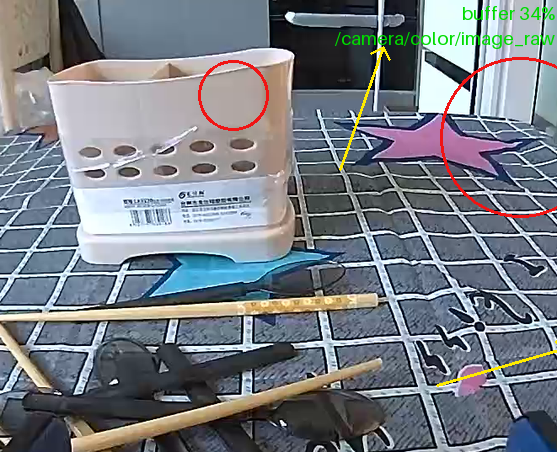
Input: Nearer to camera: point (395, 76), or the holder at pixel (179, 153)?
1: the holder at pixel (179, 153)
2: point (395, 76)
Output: 1
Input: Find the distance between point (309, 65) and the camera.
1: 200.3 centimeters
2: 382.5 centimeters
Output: 1
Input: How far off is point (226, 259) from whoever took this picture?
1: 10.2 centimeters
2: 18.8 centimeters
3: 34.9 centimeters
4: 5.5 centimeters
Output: 3
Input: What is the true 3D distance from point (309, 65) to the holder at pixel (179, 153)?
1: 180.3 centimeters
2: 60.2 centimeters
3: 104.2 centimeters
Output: 1
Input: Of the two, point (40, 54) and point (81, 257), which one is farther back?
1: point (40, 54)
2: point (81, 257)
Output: 1
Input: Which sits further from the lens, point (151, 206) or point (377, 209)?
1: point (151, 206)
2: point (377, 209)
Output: 2
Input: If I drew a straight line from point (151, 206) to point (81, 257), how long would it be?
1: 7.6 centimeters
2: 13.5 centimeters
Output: 1
